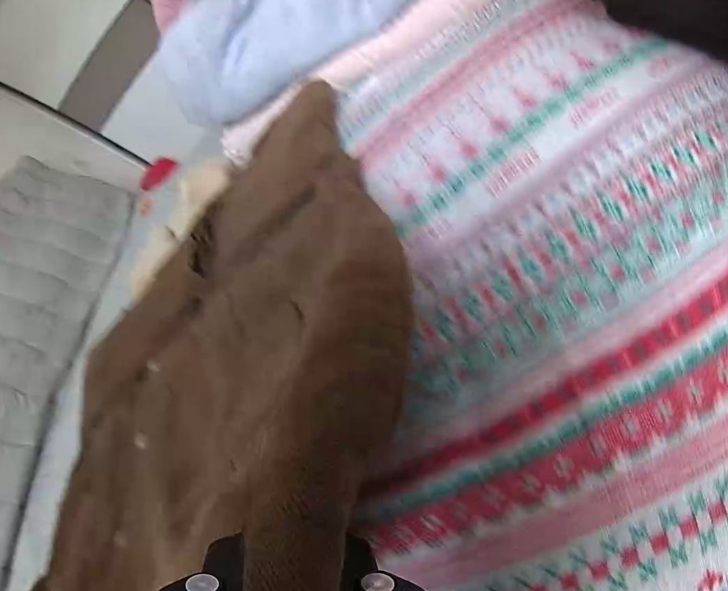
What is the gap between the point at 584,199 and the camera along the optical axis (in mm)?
203

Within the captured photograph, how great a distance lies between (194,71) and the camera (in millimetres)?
533

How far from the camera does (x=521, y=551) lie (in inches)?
5.17

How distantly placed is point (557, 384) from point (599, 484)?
0.05 m

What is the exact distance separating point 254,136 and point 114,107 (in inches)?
77.04

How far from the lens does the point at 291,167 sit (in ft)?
1.38

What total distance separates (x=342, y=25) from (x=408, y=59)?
0.09 m

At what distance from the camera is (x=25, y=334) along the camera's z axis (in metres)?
0.86

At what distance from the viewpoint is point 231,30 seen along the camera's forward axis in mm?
501

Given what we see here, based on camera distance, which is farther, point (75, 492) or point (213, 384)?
point (75, 492)

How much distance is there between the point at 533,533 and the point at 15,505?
3.108ft

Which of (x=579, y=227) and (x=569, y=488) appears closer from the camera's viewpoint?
(x=569, y=488)

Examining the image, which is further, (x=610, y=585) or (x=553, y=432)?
(x=553, y=432)

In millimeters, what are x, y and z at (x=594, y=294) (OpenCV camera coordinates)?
(105, -6, 174)

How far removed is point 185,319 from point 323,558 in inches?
15.97

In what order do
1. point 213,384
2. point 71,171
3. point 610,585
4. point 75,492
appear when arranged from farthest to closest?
point 71,171 > point 75,492 > point 213,384 > point 610,585

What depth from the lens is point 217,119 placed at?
23.43 inches

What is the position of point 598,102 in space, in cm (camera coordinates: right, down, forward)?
(15.2, -12.9, 22.3)

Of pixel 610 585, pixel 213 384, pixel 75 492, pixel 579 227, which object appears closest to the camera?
pixel 610 585

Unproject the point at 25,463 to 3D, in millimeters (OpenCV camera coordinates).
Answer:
(-727, 333, 654)

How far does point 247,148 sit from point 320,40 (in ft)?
0.76

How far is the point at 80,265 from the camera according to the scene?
3.785 ft

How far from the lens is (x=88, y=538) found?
32.7cm
